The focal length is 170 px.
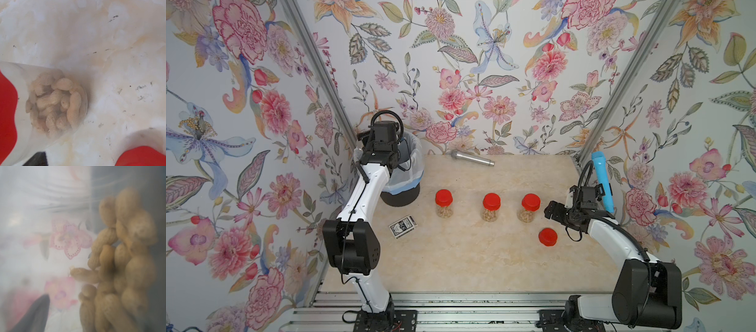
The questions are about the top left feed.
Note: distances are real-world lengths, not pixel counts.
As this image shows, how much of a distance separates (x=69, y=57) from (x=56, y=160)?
4.62 inches

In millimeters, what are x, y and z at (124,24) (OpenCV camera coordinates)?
(48, -63, 190)

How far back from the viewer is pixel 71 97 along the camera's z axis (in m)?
0.179

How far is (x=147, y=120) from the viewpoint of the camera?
0.579 ft

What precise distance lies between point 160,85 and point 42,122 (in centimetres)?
11.5

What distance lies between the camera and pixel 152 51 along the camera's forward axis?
0.174 meters

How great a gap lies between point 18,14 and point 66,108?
0.163 m

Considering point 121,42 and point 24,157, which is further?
point 121,42

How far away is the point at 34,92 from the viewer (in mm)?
137

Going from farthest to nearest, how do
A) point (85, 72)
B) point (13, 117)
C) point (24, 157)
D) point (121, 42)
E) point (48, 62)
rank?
1. point (48, 62)
2. point (85, 72)
3. point (121, 42)
4. point (24, 157)
5. point (13, 117)

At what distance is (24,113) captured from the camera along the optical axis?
124 mm

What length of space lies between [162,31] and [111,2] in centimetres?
7.0

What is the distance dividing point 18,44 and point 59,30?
67 mm

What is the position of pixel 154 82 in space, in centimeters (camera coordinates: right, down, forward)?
(7.6, -0.1, 17.3)

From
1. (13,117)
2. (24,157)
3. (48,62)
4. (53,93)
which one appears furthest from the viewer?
(48,62)

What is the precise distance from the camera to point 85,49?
0.213 meters

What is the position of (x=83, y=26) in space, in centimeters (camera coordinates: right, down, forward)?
(0.2, -6.7, 21.5)

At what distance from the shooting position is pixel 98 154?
0.669ft

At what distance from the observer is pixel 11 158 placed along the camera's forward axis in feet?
0.408

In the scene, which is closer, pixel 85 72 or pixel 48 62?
pixel 85 72

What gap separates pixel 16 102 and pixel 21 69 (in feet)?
0.103

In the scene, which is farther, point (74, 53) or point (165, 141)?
point (74, 53)

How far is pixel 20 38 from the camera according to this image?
0.262m
